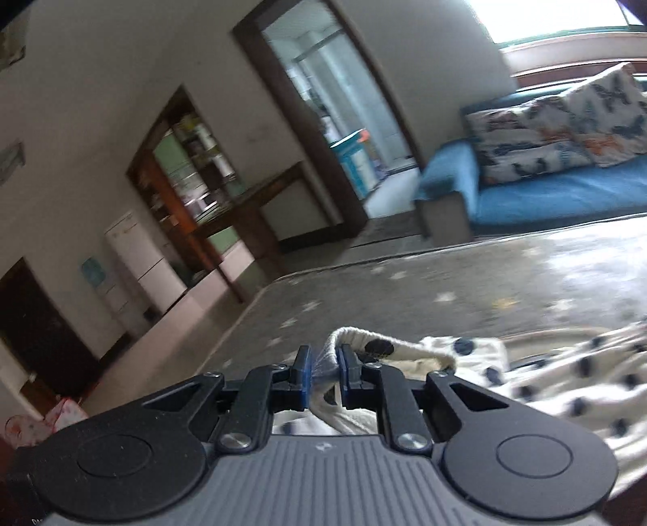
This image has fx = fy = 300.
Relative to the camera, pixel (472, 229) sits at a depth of 1.1 metres.
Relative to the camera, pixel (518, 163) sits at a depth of 1.1 metres.
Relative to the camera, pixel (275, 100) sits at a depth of 2.0 metres.
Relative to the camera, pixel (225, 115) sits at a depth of 2.3 metres.
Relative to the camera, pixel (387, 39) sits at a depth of 1.3 metres.
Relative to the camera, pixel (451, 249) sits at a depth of 0.5 metres.
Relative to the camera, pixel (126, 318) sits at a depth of 3.7 metres.
